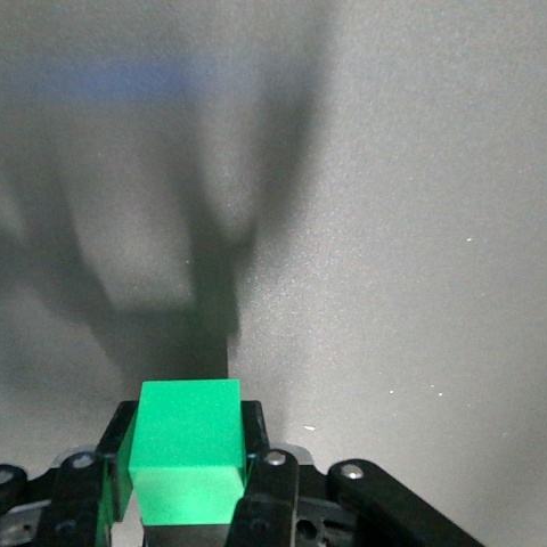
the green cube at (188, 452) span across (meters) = 0.034
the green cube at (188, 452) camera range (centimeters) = 13.2
